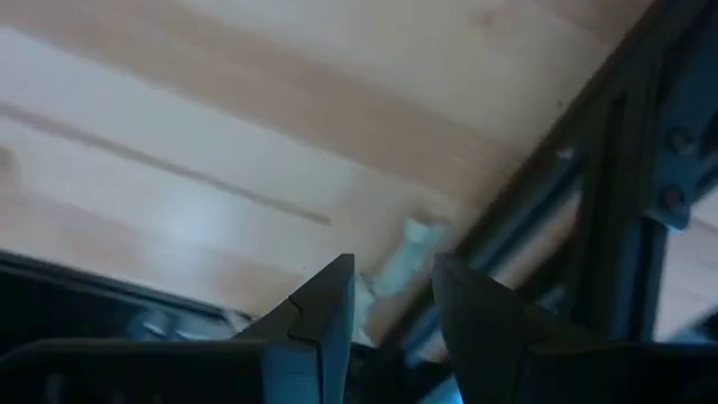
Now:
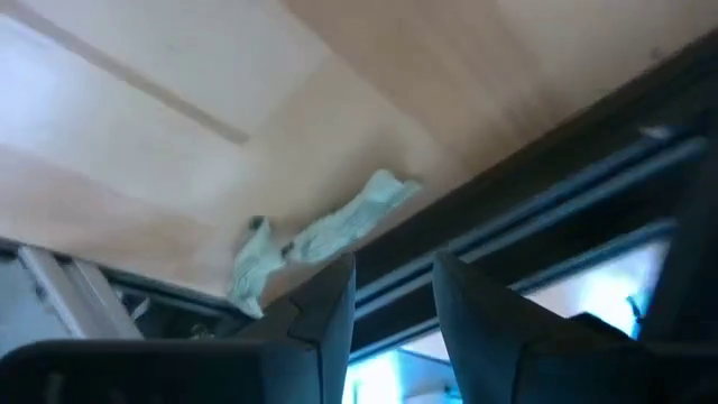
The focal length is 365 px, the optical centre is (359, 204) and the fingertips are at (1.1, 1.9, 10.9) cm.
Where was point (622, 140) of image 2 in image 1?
[550, 164]
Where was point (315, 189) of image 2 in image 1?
[376, 242]
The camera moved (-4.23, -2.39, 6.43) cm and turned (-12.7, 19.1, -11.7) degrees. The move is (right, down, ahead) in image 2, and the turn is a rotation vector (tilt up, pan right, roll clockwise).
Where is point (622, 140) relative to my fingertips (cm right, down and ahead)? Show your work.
Match in image 1: (550, 164)
Lens distortion: small
With the camera's turn undone = (550, 164) rotated by (12.7, -19.1, 11.7) degrees = (430, 114)
Parallax in x = 430 - 622 = -192 px
Pixels from centre = 430 - 359 = 71 px
Depth = (focal length * move right - pixels from centre * move ahead) / parallax = (365 * (-4.23) - 71 * 6.43) / (-192) = (-1543.95 - 456.53) / (-192) = -2000.48 / (-192) = 10.4 cm
Right of the camera = (x - centre x) * depth / focal length = (622 - 359) * 10.4 / 365 = 7.5 cm
Down from the camera = (y - centre y) * depth / focal length = (140 - 204) * 10.4 / 365 = -1.8 cm
From the fingertips = (right, down, depth) - fingertips = (7.5, -1.8, 10.4) - (1.1, 1.9, 10.9) = (6.4, -3.7, -0.5) cm
Between the fingers? no
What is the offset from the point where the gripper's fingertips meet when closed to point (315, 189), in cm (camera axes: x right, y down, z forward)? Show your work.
Match in image 1: (376, 242)
Lens distortion: small
With the camera's turn undone = (376, 242) rotated by (12.7, -19.1, 11.7) degrees = (252, 150)
Parallax in x = 252 - 315 = -63 px
Pixels from centre = 252 - 359 = -107 px
Depth = (focal length * move right - pixels from centre * move ahead) / parallax = (365 * (-4.23) - (-107) * 6.43) / (-63) = (-1543.95 - (-688.01)) / (-63) = -855.94 / (-63) = 13.6 cm
Right of the camera = (x - centre x) * depth / focal length = (315 - 359) * 13.6 / 365 = -1.6 cm
Down from the camera = (y - centre y) * depth / focal length = (189 - 204) * 13.6 / 365 = -0.6 cm
From the fingertips = (right, down, depth) - fingertips = (-1.6, -0.6, 13.6) - (1.1, 1.9, 10.9) = (-2.7, -2.5, 2.7) cm
Between the fingers? no
